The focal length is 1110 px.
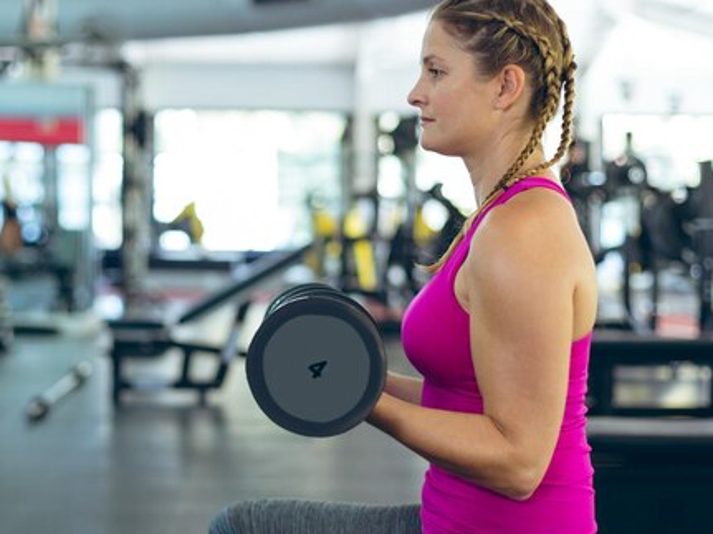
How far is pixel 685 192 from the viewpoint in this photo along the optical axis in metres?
5.28

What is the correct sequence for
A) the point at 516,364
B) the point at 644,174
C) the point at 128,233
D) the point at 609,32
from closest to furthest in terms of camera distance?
1. the point at 516,364
2. the point at 644,174
3. the point at 128,233
4. the point at 609,32

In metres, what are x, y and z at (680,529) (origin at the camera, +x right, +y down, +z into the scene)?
(0.65, 0.53, 2.26)

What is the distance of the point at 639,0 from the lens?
9737 mm

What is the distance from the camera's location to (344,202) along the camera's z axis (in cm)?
1145

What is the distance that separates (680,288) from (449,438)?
9651mm

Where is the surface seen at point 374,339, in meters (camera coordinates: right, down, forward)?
(0.01, 0.06, 0.89)

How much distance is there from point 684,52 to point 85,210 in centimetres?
650

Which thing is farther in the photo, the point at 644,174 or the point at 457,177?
the point at 457,177

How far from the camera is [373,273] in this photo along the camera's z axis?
826 centimetres

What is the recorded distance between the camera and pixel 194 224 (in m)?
10.9

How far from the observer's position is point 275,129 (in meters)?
11.8

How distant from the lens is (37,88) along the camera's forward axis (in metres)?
4.77

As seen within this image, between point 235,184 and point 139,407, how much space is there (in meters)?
7.65

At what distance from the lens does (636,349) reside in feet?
12.2

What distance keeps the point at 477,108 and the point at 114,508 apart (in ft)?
7.03

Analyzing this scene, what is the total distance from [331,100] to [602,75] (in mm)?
2768

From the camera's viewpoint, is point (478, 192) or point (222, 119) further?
point (222, 119)

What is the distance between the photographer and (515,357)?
0.92 metres

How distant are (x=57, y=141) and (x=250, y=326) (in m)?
2.98

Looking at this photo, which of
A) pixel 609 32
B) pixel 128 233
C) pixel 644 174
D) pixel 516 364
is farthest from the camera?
pixel 609 32

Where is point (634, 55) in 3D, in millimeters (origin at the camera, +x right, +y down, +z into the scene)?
(2803, -2138, 11324)
